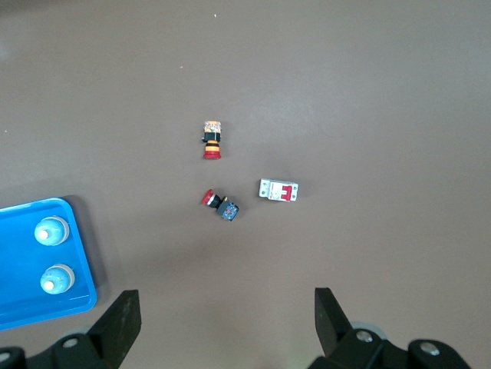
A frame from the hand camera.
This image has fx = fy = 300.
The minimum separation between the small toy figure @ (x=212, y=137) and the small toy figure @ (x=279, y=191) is 9.8 centimeters.
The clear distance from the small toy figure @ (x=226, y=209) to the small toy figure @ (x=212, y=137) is 6.5 centimeters.
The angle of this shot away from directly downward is 7 degrees.
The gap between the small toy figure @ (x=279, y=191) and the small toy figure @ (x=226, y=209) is 5.2 centimeters.
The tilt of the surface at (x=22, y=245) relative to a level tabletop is 1 degree.
